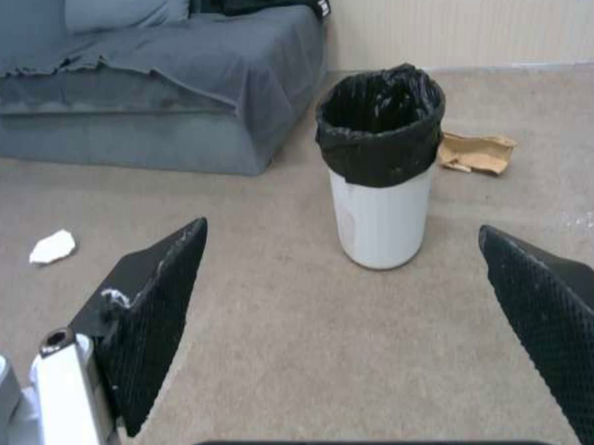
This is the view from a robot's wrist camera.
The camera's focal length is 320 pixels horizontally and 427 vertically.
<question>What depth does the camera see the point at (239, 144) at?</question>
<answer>1037 mm</answer>
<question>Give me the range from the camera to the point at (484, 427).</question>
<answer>468 mm</answer>
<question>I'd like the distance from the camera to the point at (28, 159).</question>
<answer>1476 mm</answer>
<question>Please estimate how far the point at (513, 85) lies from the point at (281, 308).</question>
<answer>1148 mm</answer>
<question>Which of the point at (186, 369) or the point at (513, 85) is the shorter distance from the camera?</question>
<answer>the point at (186, 369)</answer>
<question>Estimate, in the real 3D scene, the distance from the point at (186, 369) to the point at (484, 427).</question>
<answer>511 mm</answer>
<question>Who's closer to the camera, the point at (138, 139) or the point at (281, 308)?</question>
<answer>the point at (281, 308)</answer>
